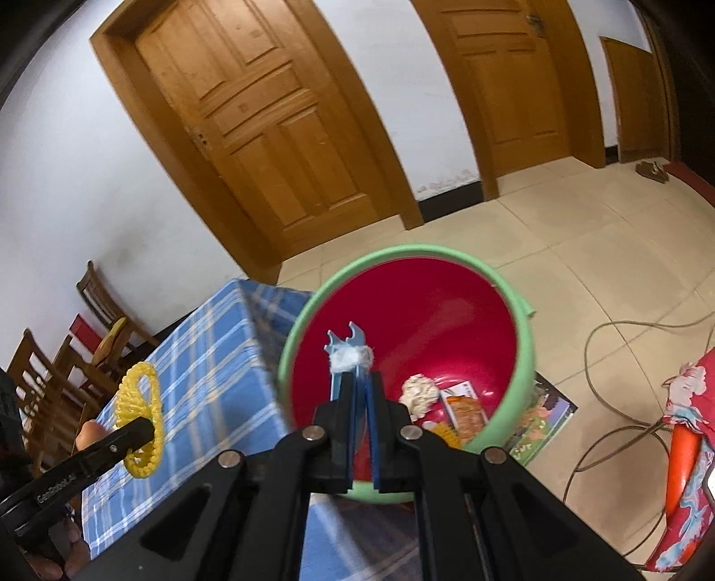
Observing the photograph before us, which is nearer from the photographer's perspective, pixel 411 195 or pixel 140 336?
pixel 411 195

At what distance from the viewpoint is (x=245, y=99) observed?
97.9cm

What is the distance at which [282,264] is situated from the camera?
5.508 ft

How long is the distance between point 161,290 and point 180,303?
162 millimetres

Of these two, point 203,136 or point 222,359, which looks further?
point 203,136

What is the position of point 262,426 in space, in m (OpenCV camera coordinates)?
(-0.079, 0.095, 0.201)

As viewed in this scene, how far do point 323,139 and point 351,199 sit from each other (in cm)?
37.2

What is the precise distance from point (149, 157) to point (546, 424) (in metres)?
1.697

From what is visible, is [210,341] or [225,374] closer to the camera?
[225,374]

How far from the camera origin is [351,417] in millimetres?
90

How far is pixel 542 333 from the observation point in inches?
26.66

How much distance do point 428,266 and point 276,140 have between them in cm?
130.0

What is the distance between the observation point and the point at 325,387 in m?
0.327

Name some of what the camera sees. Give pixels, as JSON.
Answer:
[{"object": "red patterned cloth", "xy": [699, 389]}, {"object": "cable", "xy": [614, 323]}]

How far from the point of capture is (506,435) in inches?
5.37

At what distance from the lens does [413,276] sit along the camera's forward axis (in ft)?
0.994

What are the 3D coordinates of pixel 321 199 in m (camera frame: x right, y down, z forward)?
(-0.204, -0.613, 1.417)

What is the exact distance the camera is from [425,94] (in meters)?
0.865
